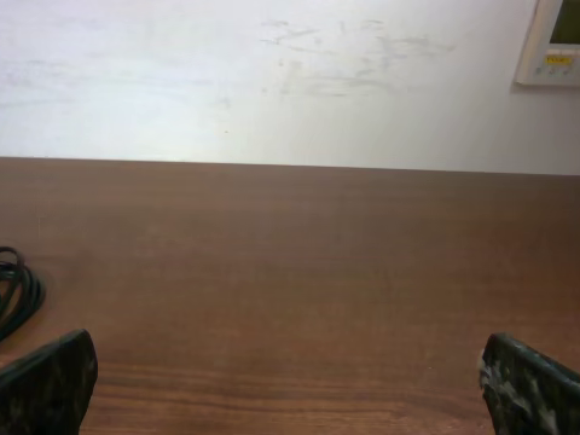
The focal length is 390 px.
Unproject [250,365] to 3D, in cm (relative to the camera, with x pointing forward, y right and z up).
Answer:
(29.4, -2.9, -11.1)

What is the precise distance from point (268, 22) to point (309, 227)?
0.938 ft

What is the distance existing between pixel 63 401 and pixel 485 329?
0.335 m

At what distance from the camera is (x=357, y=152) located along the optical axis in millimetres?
617

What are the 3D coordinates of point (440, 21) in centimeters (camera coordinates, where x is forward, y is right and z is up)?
(52.2, 20.2, 26.3)

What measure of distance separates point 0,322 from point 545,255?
1.763ft

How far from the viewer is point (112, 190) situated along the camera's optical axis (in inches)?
21.05

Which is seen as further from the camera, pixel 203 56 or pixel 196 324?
pixel 203 56

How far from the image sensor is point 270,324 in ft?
1.082

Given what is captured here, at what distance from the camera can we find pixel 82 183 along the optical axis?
0.550 meters

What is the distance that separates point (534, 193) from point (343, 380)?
1.484 feet

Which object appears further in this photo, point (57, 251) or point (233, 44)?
point (233, 44)

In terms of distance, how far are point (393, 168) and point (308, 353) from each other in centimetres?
40.2

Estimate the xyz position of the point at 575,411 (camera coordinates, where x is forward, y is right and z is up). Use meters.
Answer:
(0.066, 0.048, -0.033)

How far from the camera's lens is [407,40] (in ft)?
1.753

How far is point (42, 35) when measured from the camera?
533 millimetres

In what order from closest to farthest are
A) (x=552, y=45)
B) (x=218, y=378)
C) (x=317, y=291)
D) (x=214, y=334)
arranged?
(x=218, y=378) → (x=214, y=334) → (x=317, y=291) → (x=552, y=45)

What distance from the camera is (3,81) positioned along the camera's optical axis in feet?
1.848

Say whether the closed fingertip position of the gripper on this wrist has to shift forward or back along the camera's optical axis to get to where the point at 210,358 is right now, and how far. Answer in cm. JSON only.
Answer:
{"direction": "forward", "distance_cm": 20.3}

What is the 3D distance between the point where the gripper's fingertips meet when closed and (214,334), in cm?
23.9

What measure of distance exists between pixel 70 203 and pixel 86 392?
0.472 m

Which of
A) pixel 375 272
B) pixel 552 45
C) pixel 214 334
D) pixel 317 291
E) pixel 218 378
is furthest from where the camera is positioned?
pixel 552 45

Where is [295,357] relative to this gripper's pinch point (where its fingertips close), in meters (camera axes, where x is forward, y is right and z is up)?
(0.207, 0.005, -0.073)

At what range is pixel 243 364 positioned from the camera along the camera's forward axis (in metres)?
0.293

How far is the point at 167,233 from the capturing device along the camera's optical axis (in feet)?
1.464

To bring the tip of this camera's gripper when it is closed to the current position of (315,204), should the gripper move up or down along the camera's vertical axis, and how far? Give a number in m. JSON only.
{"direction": "up", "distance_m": 0.051}

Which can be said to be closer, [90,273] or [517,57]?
[90,273]
